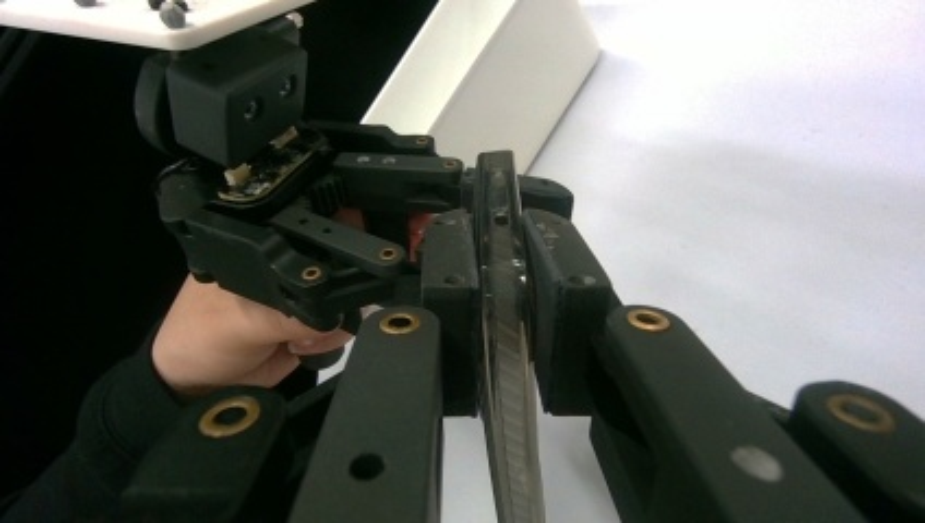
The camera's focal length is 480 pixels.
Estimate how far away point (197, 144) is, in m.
0.161
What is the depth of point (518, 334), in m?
0.085
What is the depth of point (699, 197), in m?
0.263
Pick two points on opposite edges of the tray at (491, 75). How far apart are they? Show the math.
Actual size ≈ 12.7 cm
Edges: (422, 30), (559, 118)
Apparent size = sqrt((559 - 422)^2 + (118 - 30)^2) = 163 px
